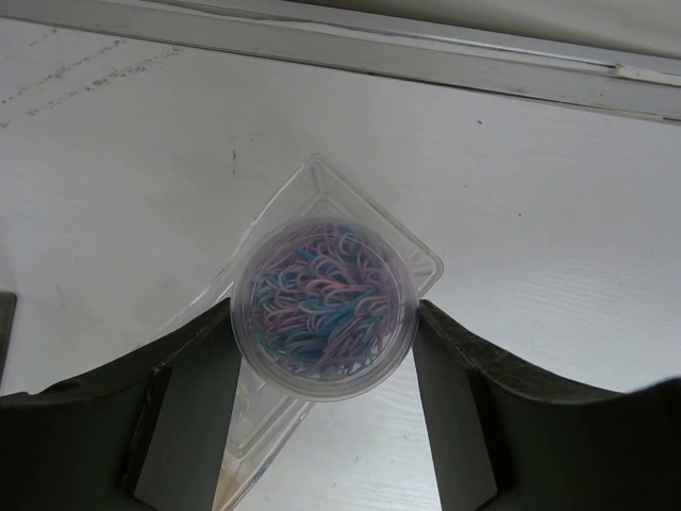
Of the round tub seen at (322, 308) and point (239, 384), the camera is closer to the round tub seen at (322, 308).
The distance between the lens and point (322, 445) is 24.3 cm.
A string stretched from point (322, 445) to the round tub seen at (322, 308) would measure 13.8 cm.
